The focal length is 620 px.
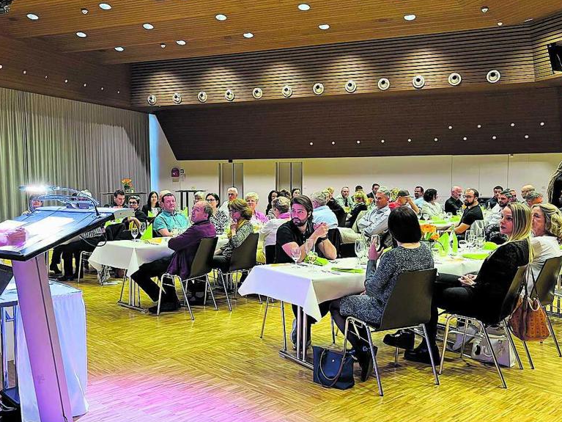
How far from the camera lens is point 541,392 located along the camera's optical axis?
4.35 metres

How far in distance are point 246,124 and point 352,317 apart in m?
12.6

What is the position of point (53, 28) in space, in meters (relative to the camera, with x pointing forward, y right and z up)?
(11.26, -4.20, 3.35)

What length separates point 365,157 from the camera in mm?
16644

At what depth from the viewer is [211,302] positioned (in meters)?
7.31

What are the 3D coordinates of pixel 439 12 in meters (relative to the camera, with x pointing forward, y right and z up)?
(10.33, 2.59, 3.24)

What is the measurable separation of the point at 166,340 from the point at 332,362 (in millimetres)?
1832

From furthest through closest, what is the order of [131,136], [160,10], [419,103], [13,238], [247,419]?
[131,136]
[419,103]
[160,10]
[247,419]
[13,238]

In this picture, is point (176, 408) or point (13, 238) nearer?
point (13, 238)

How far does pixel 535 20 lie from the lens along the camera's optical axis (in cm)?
1136

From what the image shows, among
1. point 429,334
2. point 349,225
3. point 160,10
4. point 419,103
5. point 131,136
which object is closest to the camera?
point 429,334

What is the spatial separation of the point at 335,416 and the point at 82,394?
156 cm

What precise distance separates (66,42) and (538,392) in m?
11.3

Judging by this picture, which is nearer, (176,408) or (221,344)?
(176,408)

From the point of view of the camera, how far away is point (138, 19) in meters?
10.4

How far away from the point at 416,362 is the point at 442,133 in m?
10.9

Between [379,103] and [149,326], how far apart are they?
33.0 feet

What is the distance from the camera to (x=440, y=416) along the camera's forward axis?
3889mm

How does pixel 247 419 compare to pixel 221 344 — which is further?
pixel 221 344

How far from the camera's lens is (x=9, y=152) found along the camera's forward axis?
1364cm

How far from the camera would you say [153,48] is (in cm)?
1300

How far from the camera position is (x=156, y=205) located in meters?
11.2

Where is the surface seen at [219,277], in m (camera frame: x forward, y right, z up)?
(8.39, -0.84, -0.89)
